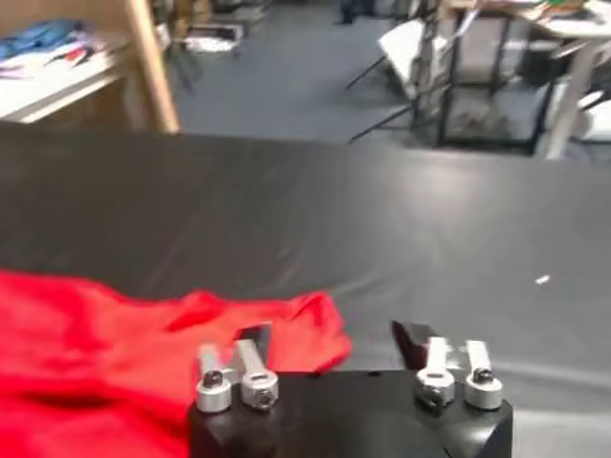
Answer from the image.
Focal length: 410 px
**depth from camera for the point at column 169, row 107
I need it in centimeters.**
Approximately 120.3 centimeters.

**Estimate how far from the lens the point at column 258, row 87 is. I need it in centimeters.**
Approximately 334.8 centimeters.

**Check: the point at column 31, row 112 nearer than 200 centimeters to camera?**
Yes.

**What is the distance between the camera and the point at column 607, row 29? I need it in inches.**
Approximately 44.5 inches.

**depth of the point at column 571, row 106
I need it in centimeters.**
Approximately 139.8 centimeters.

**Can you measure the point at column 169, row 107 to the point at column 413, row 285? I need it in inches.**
Approximately 41.4 inches.

